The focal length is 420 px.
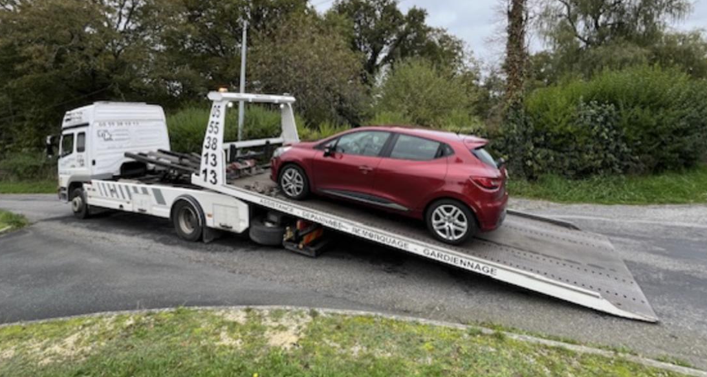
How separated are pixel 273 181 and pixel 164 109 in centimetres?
1932

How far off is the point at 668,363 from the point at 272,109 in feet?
45.1

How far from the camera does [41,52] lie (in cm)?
1851

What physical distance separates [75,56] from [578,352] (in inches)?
901

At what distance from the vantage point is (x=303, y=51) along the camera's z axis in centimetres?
1771

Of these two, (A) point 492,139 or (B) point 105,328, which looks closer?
(B) point 105,328

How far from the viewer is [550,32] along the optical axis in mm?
23114

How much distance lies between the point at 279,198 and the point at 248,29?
2138 cm

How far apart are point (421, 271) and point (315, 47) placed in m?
14.4

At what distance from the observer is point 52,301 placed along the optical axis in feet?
16.9

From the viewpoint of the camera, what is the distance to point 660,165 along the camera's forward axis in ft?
39.7

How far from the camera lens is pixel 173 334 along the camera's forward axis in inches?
157

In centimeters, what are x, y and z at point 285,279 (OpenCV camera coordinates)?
(-93, 124, 569)

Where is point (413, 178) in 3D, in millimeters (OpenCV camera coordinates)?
(797, -138, 5518)

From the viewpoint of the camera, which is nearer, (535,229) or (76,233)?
(535,229)

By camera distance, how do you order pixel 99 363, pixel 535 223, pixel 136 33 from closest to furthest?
pixel 99 363
pixel 535 223
pixel 136 33

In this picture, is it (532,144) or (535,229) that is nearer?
(535,229)

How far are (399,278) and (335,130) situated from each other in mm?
9489

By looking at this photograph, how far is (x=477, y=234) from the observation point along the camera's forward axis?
6.06 m

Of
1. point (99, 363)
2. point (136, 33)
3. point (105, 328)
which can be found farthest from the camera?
point (136, 33)

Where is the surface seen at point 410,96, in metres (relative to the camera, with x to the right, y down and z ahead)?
(2.66, -4.30, 19.48)

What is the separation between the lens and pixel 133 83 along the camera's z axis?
20.9 metres

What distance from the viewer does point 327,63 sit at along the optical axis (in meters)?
17.8
